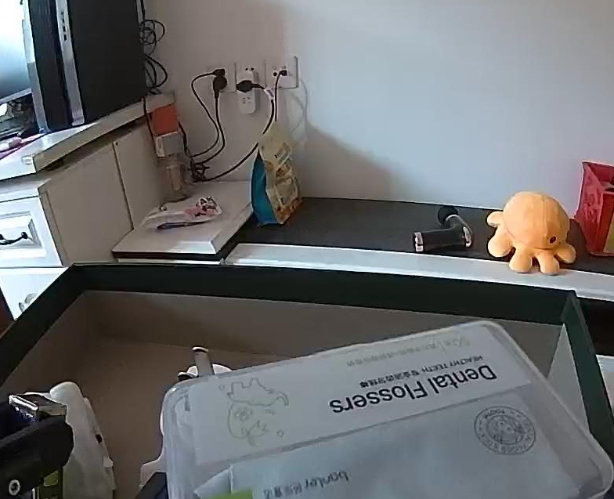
(1) What depth does the camera see the surface at 319,251 at? Answer in inches. Leave out the unit.
Solution: 40.5
(2) How far apart are the surface at 236,252 and the surface at 532,422 in real space, point to point? Answer in inches. Leave out the unit.
Solution: 39.1
(3) When you look at this photo, can you tell me which of the two, the surface at 549,291 or the surface at 236,252, is positioned farther away from the camera that took it?
Solution: surface at 236,252
(4) how about the surface at 169,476, is it farther than 1 inch from the camera
Solution: Yes
(5) What distance is the surface at 532,422 from the camera at? Answer in inches. Leave out the unit.
Solution: 3.5
(6) In three-dimensional space, how far apart are the surface at 549,291 and the surface at 319,251? Answer in inches. Leave out the unit.
Solution: 32.7
(7) Let me know the depth of the surface at 145,233. Answer in inches. Leave out the unit.
Solution: 44.9
